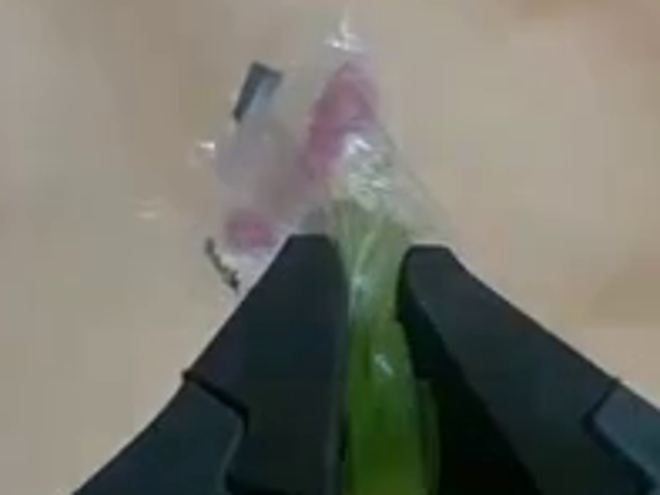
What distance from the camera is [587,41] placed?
0.852 ft

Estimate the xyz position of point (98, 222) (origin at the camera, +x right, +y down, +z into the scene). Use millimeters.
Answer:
(-57, -6, 265)

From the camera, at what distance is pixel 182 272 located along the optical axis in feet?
0.841

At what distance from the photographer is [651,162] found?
24.6 centimetres

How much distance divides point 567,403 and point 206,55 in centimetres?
21.7

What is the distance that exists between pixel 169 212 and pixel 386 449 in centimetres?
17.7

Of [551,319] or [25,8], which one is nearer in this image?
[551,319]

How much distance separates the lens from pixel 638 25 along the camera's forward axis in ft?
0.849

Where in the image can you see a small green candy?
(370, 403)

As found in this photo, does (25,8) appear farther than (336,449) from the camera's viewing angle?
Yes

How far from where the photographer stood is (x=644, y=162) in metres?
0.246

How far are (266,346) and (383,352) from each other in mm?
18

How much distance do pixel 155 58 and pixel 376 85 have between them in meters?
0.060

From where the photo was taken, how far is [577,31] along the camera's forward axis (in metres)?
0.261

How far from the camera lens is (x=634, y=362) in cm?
23.0

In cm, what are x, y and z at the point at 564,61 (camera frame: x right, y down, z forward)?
(5.6, -4.5, 25.9)

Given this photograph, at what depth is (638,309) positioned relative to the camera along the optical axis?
0.234 metres
